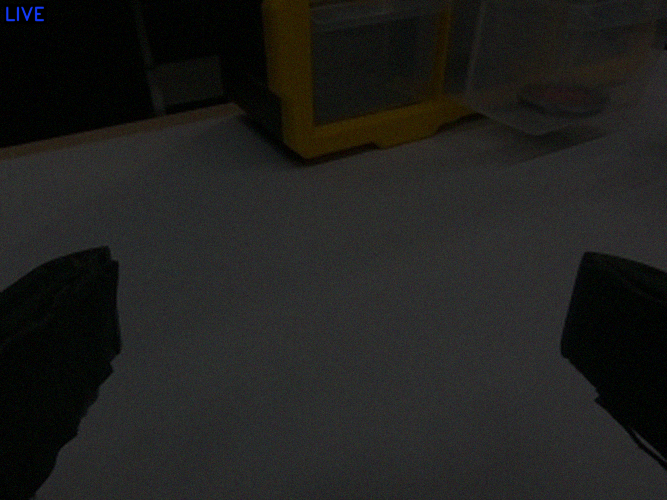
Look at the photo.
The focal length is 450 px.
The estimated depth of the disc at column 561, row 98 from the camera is 30.8 centimetres.
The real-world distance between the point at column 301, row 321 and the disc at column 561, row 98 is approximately 23.4 centimetres.
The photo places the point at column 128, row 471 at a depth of 14.7 centimetres.
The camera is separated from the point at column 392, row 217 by 27.8 centimetres.
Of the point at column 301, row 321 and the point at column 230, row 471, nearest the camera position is the point at column 230, row 471.
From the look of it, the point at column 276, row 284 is 22.7 centimetres from the camera.
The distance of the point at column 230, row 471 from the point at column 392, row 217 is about 17.5 centimetres.
